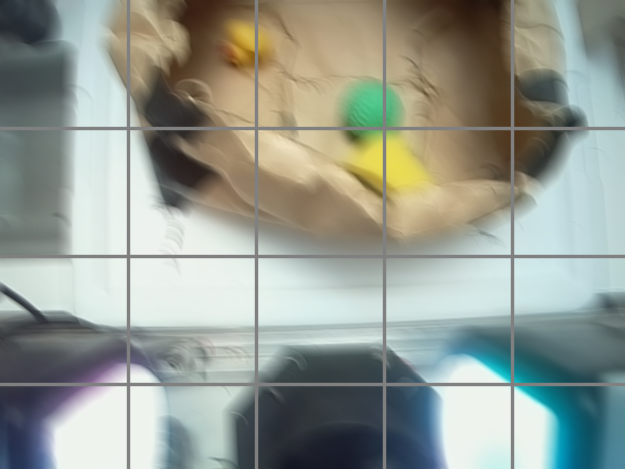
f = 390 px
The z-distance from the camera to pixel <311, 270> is 28 cm.
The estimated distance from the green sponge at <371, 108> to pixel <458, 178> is 9 cm.
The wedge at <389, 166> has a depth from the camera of 27 cm.
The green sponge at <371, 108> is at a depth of 27 cm.
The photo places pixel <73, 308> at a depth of 27 cm.
